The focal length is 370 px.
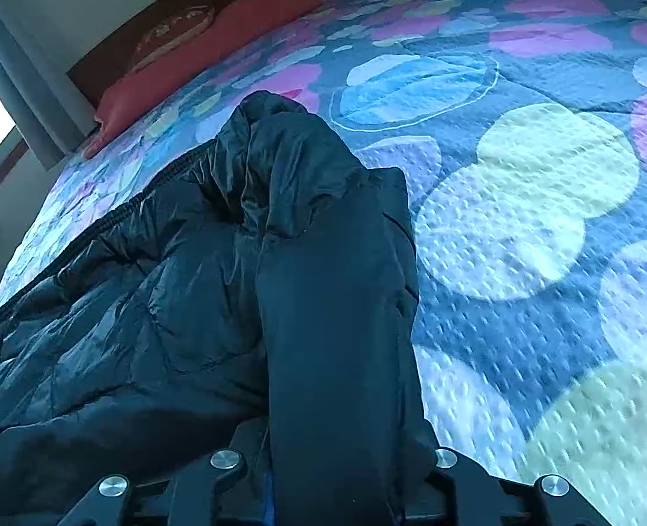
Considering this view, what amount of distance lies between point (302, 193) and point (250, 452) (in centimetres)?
10.2

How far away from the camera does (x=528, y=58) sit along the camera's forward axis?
25.7cm

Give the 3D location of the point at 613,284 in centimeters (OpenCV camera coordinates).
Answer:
(12.1, 0.6, 12.0)

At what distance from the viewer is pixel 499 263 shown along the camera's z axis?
0.154 meters

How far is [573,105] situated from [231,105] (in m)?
0.454

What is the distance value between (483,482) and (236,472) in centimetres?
5.3

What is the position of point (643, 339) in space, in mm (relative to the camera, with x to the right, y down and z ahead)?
(123, 26, 100)

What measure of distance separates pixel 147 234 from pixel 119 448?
0.149 m

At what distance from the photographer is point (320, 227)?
137 millimetres

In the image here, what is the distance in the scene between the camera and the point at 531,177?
0.175 m

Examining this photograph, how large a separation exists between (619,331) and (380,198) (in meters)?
0.112

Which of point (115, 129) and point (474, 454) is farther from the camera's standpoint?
point (115, 129)

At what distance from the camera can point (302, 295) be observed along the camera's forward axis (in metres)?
0.115

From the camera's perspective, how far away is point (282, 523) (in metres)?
0.066

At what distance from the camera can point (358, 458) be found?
0.239 ft

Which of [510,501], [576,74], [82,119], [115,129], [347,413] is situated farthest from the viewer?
[82,119]

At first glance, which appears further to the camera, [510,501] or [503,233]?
[503,233]

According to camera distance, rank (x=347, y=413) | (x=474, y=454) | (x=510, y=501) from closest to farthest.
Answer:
(x=510, y=501)
(x=347, y=413)
(x=474, y=454)

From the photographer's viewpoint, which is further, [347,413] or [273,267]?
[273,267]

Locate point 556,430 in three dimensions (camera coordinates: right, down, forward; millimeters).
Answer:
(81, 56, 100)

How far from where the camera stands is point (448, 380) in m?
0.131

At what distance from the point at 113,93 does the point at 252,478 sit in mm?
1576

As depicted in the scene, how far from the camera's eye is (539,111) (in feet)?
0.672
